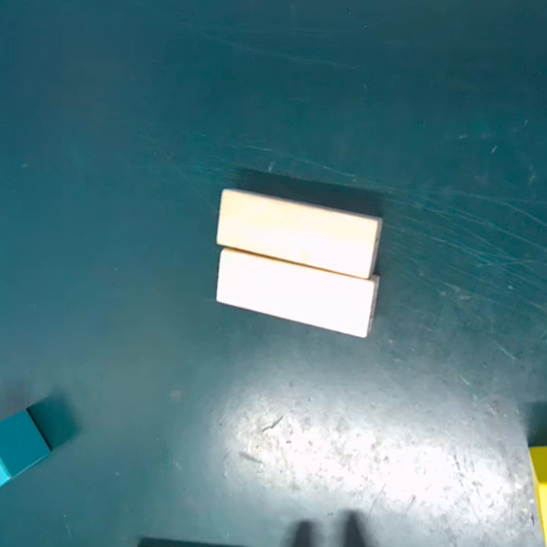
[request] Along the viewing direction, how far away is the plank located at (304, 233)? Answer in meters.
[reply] 0.212 m
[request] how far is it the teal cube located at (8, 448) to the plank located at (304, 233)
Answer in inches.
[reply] 8.4 in
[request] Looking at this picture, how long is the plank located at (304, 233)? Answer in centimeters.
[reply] 7.5 cm
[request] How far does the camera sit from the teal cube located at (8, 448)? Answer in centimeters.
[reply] 27.4 cm
